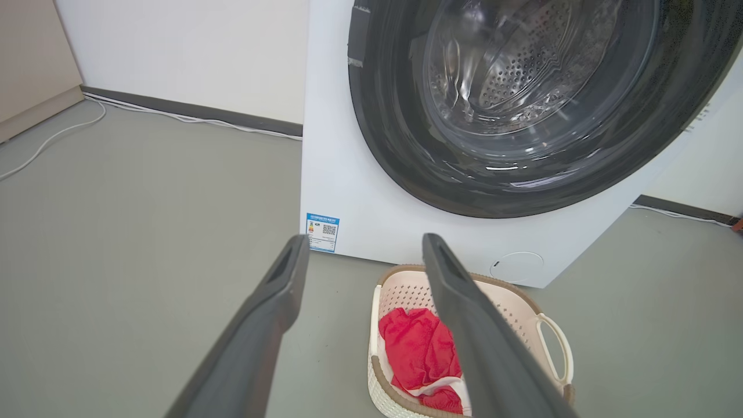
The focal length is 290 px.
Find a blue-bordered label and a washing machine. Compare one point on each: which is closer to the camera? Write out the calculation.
Blue-bordered label: at (321, 224), depth ≈ 63.5 cm
Washing machine: at (504, 112), depth ≈ 46.6 cm
Compare the depths: 46.6 < 63.5
Closer to the camera: washing machine
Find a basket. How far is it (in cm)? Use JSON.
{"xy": [403, 289], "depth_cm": 55.9}
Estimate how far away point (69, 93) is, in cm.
102.5
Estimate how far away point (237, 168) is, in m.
0.915
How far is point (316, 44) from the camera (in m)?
0.397
